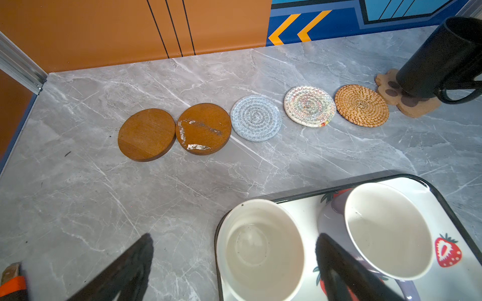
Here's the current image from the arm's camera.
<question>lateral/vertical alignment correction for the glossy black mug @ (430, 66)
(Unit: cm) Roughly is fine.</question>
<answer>35 centimeters to the right, then 7 centimeters up.</answer>
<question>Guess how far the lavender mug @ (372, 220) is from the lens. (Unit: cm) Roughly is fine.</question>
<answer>About 24 centimeters.</answer>
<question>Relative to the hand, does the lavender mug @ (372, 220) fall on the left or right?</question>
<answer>Right.</answer>
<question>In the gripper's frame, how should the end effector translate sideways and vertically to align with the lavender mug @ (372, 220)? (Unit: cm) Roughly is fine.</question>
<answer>19 centimeters to the right, then 10 centimeters down.</answer>
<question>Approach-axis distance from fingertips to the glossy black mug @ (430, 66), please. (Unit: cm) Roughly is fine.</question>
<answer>About 26 centimeters.</answer>
